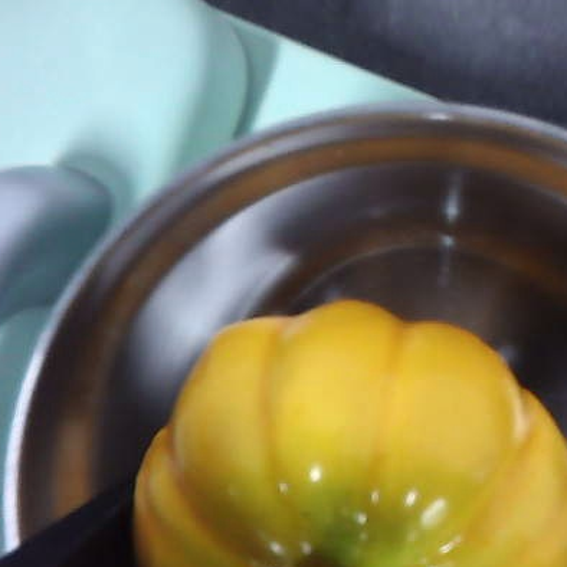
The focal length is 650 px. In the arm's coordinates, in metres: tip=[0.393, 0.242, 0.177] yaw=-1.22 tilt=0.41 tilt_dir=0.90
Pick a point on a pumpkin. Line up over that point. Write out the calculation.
Pumpkin: at (366, 464)
Spot straight below the gripper: (361, 488)
Gap right in the image ≈ 0.009 m
Gap up in the image ≈ 0.015 m
Image right, in the arm's axes = (cos(yaw), sin(yaw)) = (cos(-1.22), sin(-1.22)) = (0.344, -0.939)
Image up, in the arm's axes = (-sin(yaw), cos(yaw)) = (0.939, 0.344)
Move = gap right × image right + gap up × image up = 0.009 × (0.344, -0.939) + 0.015 × (0.939, 0.344) = (0.017, -0.003) m
New position = tip + move = (0.393, 0.242) + (0.017, -0.003) = (0.410, 0.239) m
Distance to move = √(0.017² + (-0.003)²) = 0.017 m
Lined up to begin with (within 0.02 m)? 0.017 < 0.02, so yes
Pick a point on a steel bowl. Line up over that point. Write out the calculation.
Steel bowl: at (462, 176)
Spot straight below the gripper: (361, 488)
Gap right in the image ≈ 0.015 m
Gap up in the image ≈ 0.065 m
Image right, in the arm's axes = (cos(yaw), sin(yaw)) = (cos(-1.22), sin(-1.22)) = (0.344, -0.939)
Image up, in the arm's axes = (-sin(yaw), cos(yaw)) = (0.939, 0.344)
Move = gap right × image right + gap up × image up = 0.015 × (0.344, -0.939) + 0.065 × (0.939, 0.344) = (0.066, 0.008) m
New position = tip + move = (0.393, 0.242) + (0.066, 0.008) = (0.459, 0.250) m
Distance to move = √(0.066² + 0.008²) = 0.066 m
Lined up to begin with (within 0.02 m)? 0.066 ≥ 0.02, so no
